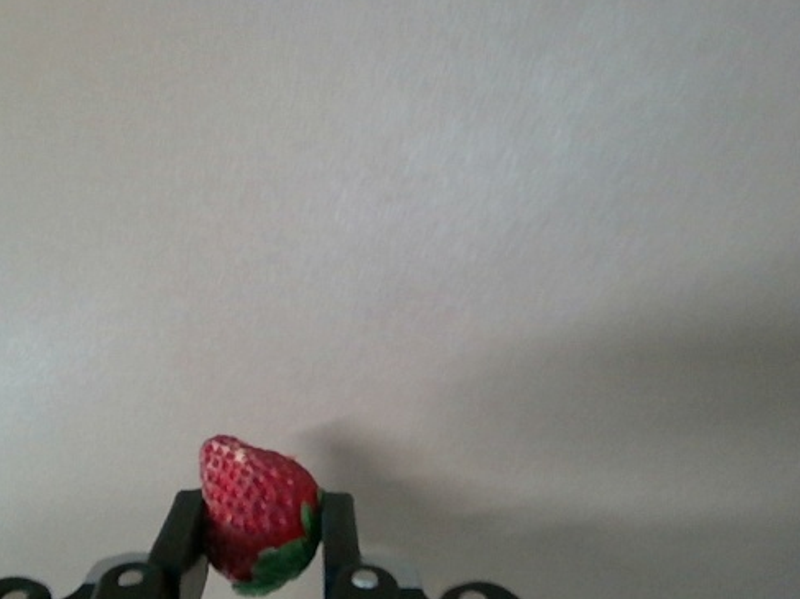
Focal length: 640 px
### Judging by the image, how wide do you think the red strawberry is?
Options: 1.1 inches | 0.5 inches | 2.2 inches | 4.7 inches
1.1 inches

### How far away does the red strawberry sit from the point where this was shot?
Options: 37.7 inches | 20.1 inches | 10.7 inches | 5.7 inches
5.7 inches

